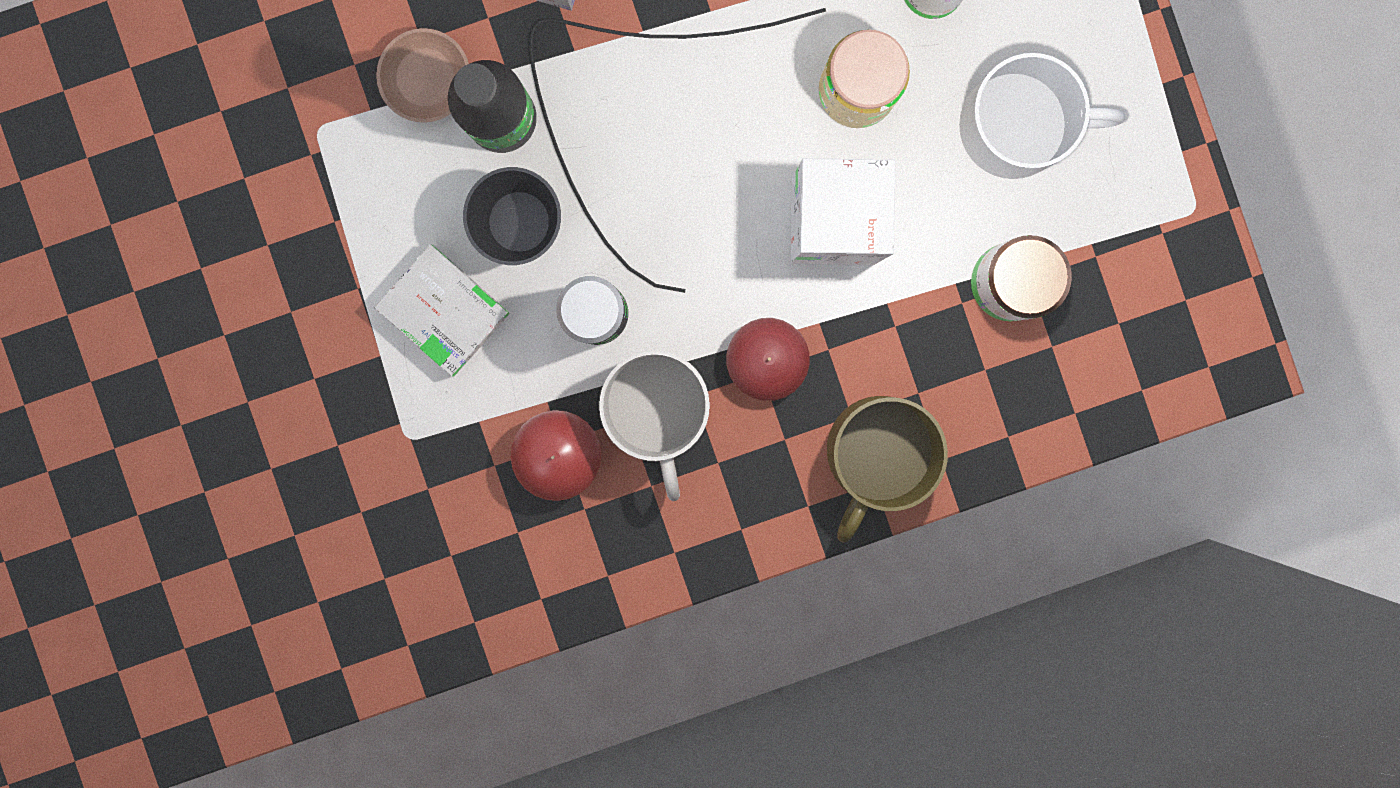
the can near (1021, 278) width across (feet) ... 0.2
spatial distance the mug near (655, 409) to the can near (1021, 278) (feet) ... 1.1
